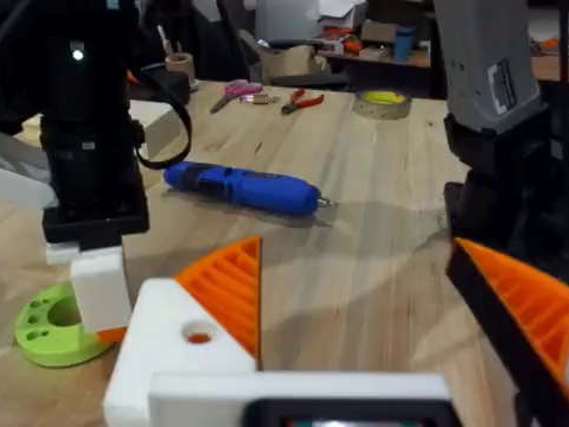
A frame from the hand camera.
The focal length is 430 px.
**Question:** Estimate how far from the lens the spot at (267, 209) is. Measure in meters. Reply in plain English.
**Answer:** The camera sees the spot at (267, 209) at a depth of 0.52 m.

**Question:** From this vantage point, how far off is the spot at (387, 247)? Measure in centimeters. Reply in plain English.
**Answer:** The camera sees the spot at (387, 247) at a depth of 48 cm.

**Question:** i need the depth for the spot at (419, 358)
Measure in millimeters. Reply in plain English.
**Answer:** The estimated depth of the spot at (419, 358) from the camera is 353 mm.

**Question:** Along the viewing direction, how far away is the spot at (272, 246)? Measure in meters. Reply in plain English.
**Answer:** The range from the camera to the spot at (272, 246) is 0.47 m.

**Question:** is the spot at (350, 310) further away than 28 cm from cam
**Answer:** Yes.

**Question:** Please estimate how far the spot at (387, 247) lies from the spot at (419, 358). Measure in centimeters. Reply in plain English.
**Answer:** A string stretched from the spot at (387, 247) to the spot at (419, 358) would measure 15 cm.

